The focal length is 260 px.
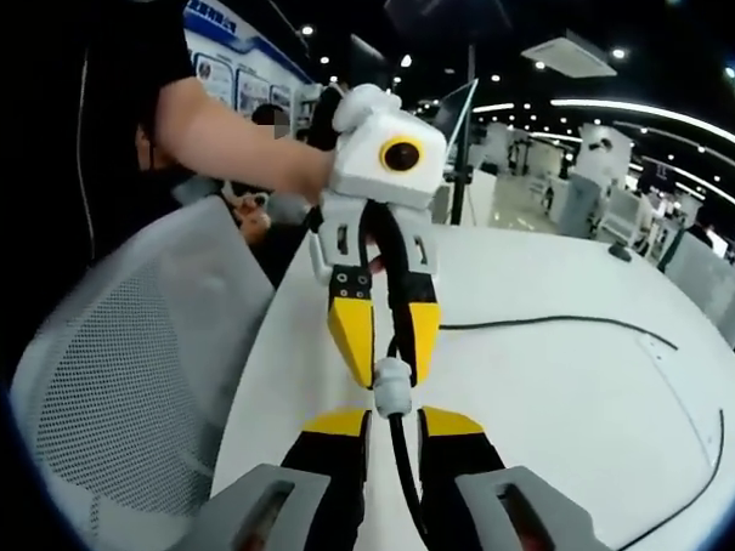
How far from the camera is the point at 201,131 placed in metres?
0.21

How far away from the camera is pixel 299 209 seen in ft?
4.64

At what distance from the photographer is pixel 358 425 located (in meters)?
0.09

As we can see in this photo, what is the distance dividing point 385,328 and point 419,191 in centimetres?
17.8

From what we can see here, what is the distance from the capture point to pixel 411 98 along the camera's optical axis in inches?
171.04

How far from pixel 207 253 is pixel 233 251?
47 millimetres

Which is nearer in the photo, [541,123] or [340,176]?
[340,176]

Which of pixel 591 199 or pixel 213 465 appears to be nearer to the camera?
pixel 213 465

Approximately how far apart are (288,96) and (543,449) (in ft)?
14.39

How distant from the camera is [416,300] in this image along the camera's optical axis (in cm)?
15.0

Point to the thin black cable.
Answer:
[403, 470]

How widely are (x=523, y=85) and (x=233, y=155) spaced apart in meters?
6.10

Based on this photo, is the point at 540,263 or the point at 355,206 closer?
the point at 355,206

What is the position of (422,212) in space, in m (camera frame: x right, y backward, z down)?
(0.043, -0.196, -0.050)

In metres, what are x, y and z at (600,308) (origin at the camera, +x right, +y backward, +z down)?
(0.418, -0.318, 0.056)

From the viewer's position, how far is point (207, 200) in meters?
0.29

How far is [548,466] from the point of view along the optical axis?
5.12 inches

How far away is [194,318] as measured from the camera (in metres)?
0.23
